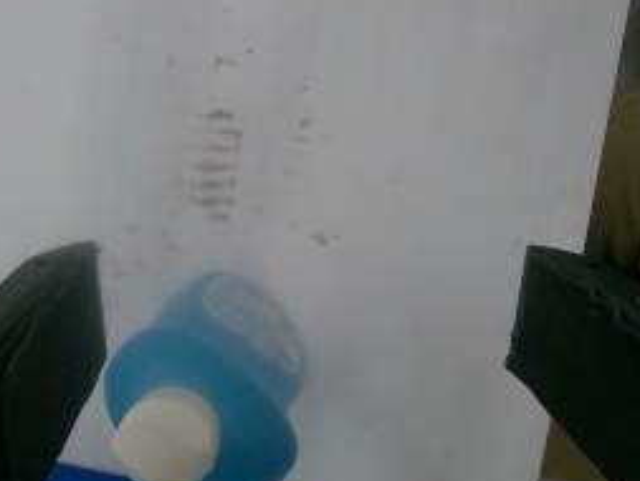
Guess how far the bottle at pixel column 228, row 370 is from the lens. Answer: 20.7 cm
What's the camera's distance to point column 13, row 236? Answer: 35.5 cm
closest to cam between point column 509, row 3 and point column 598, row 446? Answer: point column 598, row 446
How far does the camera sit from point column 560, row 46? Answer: 35.5 cm
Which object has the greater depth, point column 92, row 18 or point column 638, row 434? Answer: point column 92, row 18
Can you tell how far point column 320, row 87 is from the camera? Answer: 35.2 cm
